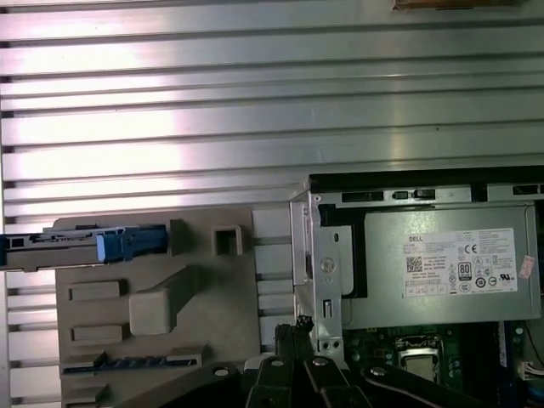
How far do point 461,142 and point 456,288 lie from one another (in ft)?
0.753

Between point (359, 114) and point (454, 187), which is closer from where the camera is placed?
point (454, 187)

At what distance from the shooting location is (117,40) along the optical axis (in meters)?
0.378

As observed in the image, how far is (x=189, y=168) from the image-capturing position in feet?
1.236

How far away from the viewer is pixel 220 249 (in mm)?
344

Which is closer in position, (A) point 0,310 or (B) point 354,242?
(B) point 354,242

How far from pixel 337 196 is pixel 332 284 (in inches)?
2.13

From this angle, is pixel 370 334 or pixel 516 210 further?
pixel 370 334

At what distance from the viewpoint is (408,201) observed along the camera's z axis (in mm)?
212

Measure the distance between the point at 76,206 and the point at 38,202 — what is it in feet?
0.140

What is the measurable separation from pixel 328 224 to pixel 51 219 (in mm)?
327

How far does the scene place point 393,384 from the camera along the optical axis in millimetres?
102

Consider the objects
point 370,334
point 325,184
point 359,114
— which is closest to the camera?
point 325,184

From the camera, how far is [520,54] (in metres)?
0.389

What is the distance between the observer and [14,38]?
14.86 inches

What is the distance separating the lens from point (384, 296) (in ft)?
0.719

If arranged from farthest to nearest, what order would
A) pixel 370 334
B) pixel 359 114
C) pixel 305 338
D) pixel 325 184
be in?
pixel 359 114 → pixel 370 334 → pixel 325 184 → pixel 305 338

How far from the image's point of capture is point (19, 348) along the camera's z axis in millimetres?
366

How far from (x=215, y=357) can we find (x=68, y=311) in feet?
0.546

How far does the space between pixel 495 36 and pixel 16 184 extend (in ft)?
1.891

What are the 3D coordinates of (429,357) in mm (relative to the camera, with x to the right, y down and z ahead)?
(167, 159, 353)

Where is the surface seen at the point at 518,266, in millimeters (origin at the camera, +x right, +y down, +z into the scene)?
(165, 39, 222)

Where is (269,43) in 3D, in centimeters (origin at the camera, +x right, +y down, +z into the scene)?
(-0.3, -18.7, 38.1)
